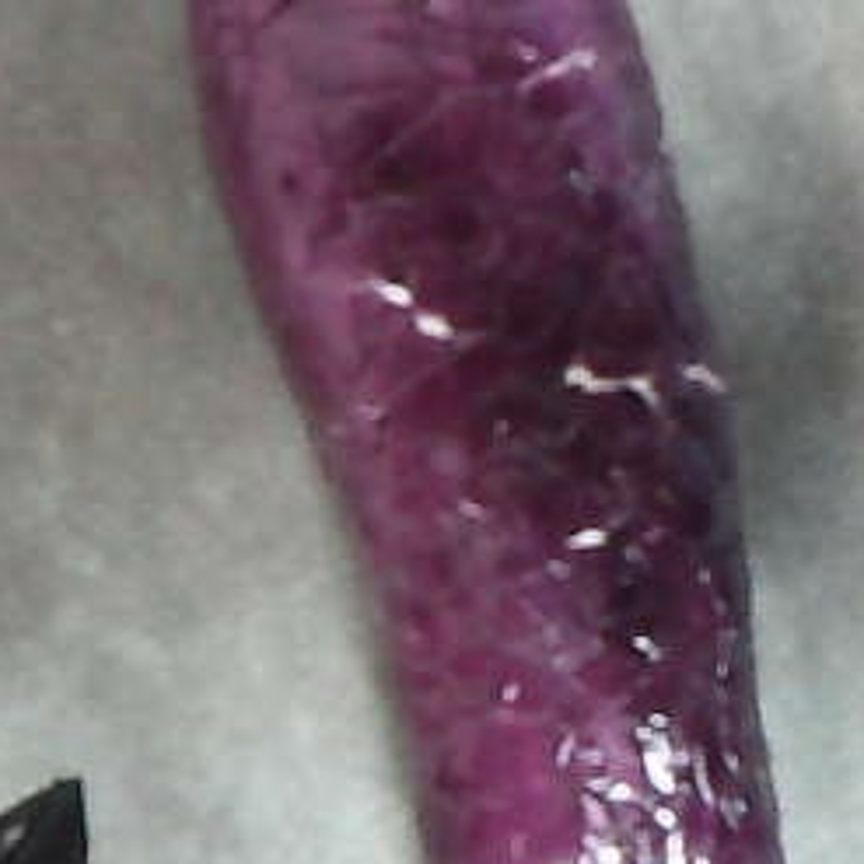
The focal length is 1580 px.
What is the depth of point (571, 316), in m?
0.121
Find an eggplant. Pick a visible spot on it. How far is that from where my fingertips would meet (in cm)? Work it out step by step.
Where the fingertips would meet: pixel (511, 826), depth ≈ 13.3 cm
Eggplant: pixel (543, 606), depth ≈ 12.2 cm
Forward = object depth − fingertip depth = 12.2 − 13.3 = -1.1 cm
Right of the fingertips ≈ 0.3 cm
Down from the fingertips ≈ -1.9 cm
Total distance = √(forward² + right² + down²) = √((-1.1)² + 0.3² + (-1.9)²) = 2.2 cm
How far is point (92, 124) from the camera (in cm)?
15.3
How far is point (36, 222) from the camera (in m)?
0.153
